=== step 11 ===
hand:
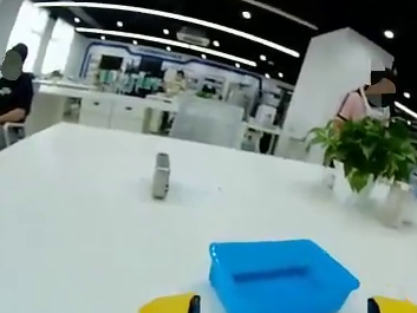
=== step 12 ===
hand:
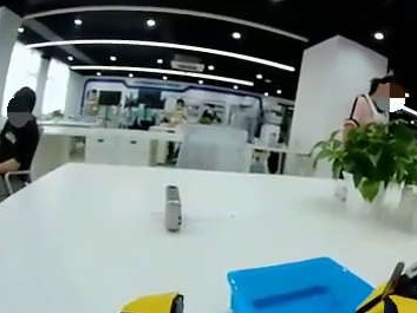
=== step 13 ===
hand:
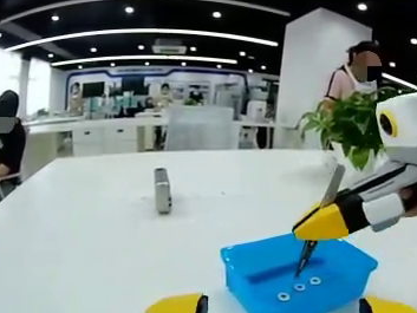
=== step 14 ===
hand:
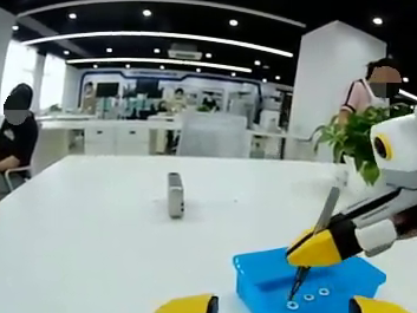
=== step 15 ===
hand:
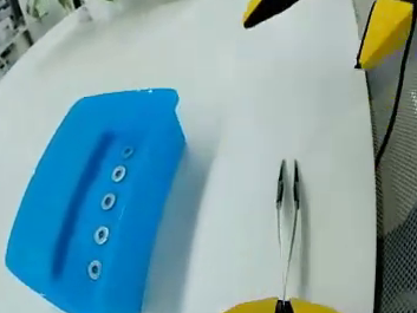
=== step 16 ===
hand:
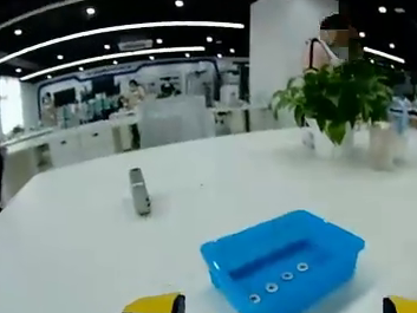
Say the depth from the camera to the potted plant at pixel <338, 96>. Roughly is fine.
Approximately 24in

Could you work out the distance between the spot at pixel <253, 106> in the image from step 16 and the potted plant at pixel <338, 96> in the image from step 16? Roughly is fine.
Approximately 106in

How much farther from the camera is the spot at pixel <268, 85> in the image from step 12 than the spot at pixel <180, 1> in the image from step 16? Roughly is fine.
52in

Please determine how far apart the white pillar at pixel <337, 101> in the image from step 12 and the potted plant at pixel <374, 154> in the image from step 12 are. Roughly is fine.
Approximately 105in

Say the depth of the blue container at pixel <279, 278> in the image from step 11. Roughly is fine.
Approximately 12in

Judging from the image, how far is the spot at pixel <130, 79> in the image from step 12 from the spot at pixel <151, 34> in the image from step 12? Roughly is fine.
Approximately 52in

